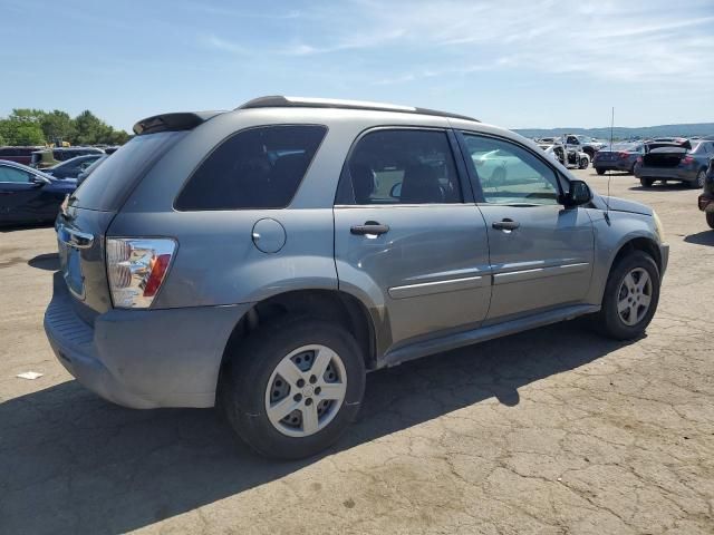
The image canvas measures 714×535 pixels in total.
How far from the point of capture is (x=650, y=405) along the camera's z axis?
3.60m

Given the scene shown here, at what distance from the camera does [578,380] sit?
4.00 meters

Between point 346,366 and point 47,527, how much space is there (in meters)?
1.54

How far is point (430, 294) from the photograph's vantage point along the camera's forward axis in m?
3.39

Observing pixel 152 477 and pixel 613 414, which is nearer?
pixel 152 477

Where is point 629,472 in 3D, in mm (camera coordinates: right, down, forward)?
(1368, 1027, 2875)

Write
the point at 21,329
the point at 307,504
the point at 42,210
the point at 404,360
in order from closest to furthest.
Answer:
the point at 307,504 → the point at 404,360 → the point at 21,329 → the point at 42,210

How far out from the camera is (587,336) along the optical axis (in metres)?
4.89

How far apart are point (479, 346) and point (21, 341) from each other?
384 centimetres

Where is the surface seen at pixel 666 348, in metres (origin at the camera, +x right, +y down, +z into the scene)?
(2.47, 0.65, 4.57)

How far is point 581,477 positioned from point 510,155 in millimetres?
2242

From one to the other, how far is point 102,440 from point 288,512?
1.31m

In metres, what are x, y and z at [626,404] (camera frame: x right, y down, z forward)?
(1.70, 0.86, 3.62)

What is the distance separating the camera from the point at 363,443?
10.5 feet

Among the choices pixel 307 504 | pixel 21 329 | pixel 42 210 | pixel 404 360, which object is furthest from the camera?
pixel 42 210

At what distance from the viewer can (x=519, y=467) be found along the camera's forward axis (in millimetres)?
2922

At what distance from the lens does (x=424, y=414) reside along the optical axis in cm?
354

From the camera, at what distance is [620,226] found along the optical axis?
450 cm

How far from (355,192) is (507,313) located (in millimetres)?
1471

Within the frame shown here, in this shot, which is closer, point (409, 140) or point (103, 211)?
point (103, 211)

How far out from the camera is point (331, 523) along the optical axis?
2.52 meters

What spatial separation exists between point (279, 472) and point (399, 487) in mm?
624
